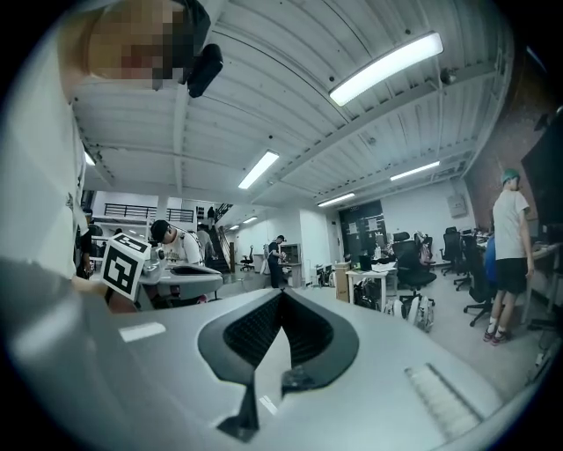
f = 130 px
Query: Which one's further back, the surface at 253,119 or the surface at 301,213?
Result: surface at 301,213
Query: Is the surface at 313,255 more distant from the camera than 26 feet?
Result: no
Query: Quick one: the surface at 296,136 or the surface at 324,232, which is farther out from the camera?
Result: surface at 324,232
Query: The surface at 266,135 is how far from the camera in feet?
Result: 5.8
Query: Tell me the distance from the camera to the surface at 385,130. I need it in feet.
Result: 5.1
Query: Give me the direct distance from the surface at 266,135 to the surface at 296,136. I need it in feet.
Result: 1.6
